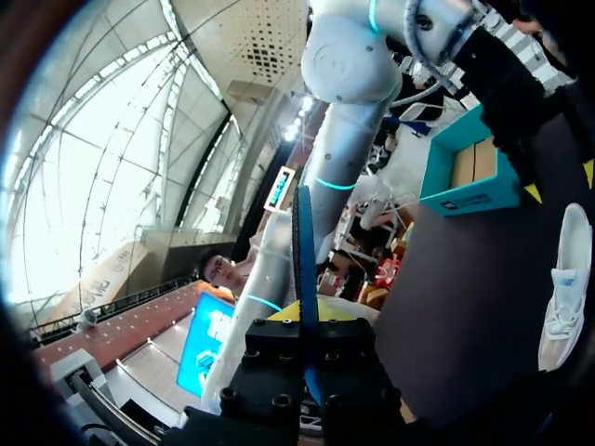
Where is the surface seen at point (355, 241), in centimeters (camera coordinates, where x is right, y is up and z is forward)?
(64.7, -18.1, 280.4)

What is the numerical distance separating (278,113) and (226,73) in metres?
2.386

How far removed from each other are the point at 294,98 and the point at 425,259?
264.48 inches

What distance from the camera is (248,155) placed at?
6101 mm

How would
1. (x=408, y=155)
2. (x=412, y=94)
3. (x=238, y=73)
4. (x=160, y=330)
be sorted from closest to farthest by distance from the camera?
(x=412, y=94) → (x=160, y=330) → (x=408, y=155) → (x=238, y=73)

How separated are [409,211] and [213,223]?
19.781ft

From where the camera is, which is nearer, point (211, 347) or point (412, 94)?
point (211, 347)

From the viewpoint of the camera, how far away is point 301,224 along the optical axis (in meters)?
0.098

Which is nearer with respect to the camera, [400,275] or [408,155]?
[400,275]

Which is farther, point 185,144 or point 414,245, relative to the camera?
point 185,144

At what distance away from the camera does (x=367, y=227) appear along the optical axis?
238.3cm

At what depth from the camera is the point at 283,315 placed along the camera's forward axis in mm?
102

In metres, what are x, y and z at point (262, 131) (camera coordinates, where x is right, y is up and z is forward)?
(-1.627, 3.261, 5.854)

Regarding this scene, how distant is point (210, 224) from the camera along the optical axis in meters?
6.079

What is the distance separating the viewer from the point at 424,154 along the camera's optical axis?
2489 millimetres

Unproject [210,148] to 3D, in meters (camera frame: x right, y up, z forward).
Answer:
(-3.081, 2.467, 5.069)

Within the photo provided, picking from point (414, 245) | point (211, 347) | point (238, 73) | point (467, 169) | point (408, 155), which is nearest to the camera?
point (467, 169)

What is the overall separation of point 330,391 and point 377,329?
2.938 feet

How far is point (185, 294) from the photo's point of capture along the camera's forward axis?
3619mm

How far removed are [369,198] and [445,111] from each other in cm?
141.1

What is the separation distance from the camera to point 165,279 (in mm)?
4272

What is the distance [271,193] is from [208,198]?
2.498 metres

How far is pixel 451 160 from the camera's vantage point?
641 millimetres
